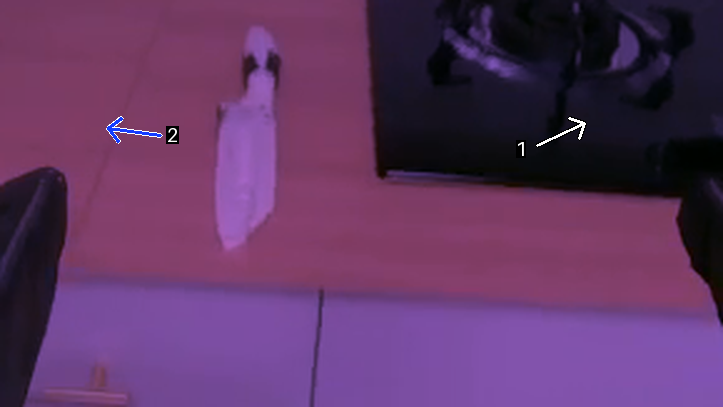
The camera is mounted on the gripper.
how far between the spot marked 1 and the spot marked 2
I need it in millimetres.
357 mm
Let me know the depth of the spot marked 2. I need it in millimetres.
574 mm
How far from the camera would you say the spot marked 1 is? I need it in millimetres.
633 mm
